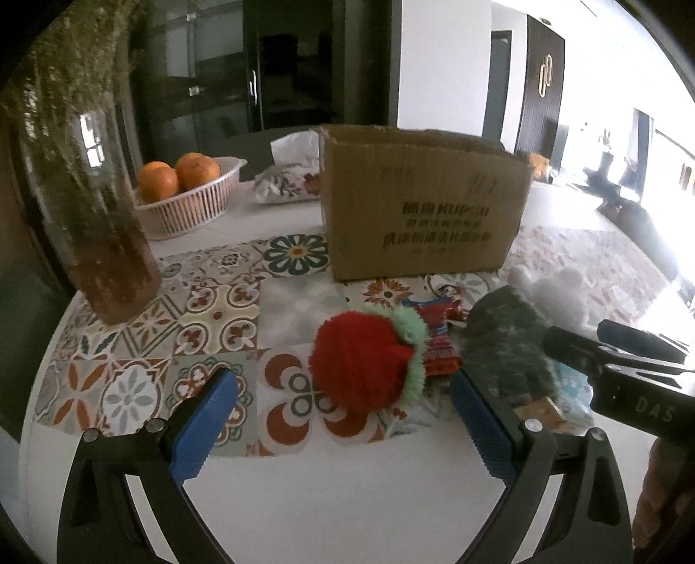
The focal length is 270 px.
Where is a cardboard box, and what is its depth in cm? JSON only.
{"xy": [411, 202], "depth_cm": 23.8}
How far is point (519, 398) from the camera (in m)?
0.135
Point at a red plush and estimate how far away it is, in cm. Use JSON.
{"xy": [358, 363], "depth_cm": 16.8}
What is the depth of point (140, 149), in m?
1.047
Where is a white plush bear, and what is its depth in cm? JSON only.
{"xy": [558, 296], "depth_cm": 22.2}
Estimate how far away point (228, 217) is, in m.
0.429
